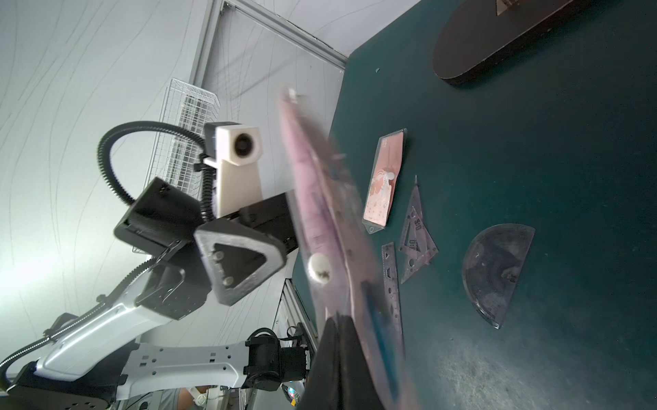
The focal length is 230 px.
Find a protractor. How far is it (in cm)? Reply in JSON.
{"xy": [497, 273], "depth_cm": 23.9}
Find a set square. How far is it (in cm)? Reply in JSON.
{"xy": [415, 237], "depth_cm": 34.0}
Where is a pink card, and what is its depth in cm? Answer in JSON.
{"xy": [386, 180], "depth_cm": 41.3}
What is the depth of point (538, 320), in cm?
20.3
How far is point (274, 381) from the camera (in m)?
0.449
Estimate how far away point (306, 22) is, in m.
0.649
